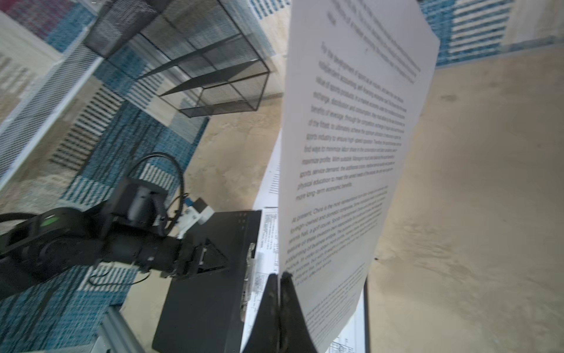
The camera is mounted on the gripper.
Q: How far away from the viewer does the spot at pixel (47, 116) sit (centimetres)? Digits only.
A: 47.2
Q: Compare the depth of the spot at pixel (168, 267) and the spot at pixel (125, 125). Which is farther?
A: spot at pixel (125, 125)
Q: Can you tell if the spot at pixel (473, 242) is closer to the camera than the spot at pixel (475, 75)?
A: Yes.
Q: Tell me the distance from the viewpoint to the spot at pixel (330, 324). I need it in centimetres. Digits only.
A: 16.3
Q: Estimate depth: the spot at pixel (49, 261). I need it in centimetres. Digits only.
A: 24.7
